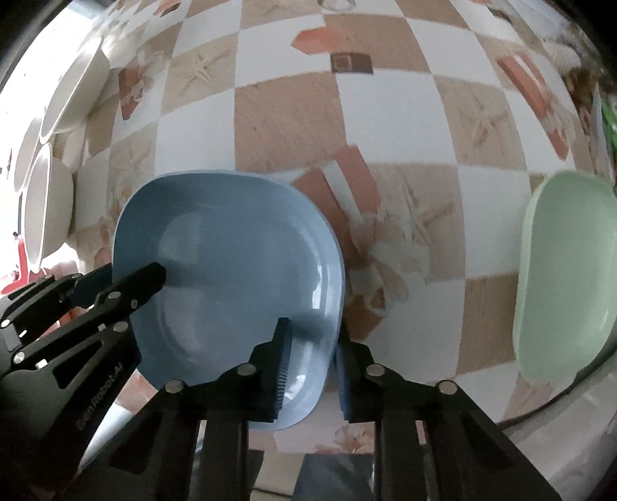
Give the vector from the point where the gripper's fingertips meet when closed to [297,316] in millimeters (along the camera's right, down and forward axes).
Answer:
(-9, -5, 10)

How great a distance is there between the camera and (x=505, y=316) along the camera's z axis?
13.4cm

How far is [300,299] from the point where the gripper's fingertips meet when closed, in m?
0.019

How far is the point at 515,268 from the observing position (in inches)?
5.05

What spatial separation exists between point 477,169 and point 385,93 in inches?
3.23

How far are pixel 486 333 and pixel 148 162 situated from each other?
30.6 centimetres

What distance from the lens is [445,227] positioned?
0.439ft

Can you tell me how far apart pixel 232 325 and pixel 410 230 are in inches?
5.02

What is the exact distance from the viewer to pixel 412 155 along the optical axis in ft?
0.430

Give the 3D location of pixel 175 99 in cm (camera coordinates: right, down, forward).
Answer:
(-11.9, -14.4, 14.7)

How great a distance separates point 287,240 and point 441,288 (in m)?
0.102

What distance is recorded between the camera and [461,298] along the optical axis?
13.7 centimetres

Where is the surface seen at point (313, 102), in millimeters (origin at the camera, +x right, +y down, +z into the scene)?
(1, -109, 135)

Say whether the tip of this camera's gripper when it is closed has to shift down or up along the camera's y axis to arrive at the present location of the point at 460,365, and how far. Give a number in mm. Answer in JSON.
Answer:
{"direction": "down", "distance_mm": 41}

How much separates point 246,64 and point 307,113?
0.077 metres

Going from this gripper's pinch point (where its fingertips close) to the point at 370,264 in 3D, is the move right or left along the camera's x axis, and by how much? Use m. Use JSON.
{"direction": "right", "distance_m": 0.035}

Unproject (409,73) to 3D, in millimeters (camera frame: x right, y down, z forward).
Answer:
(72, -139, 122)

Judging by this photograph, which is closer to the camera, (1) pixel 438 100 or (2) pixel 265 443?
(1) pixel 438 100

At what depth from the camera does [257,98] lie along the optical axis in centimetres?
13.9

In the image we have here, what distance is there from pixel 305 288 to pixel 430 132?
0.132m

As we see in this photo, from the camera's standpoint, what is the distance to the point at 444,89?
0.120m

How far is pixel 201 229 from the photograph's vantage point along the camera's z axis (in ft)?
0.450

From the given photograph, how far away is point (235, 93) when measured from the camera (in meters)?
0.140
